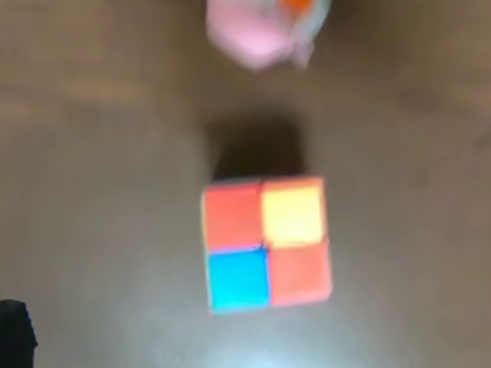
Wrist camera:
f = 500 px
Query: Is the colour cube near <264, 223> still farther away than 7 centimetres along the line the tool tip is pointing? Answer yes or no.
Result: yes
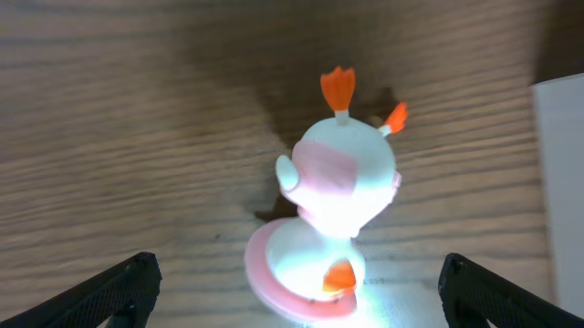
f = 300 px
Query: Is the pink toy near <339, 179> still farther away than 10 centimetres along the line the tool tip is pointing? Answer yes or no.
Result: no
